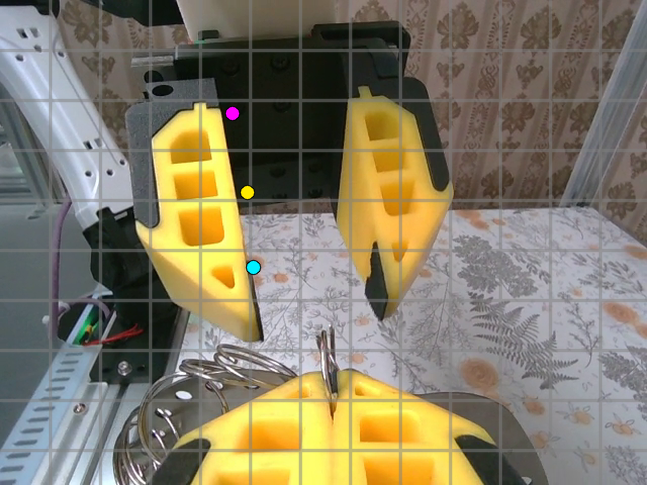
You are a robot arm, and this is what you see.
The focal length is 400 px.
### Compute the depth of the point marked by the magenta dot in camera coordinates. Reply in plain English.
0.139 metres or so.

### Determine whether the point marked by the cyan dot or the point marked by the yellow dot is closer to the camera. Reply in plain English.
The point marked by the yellow dot, it seems.

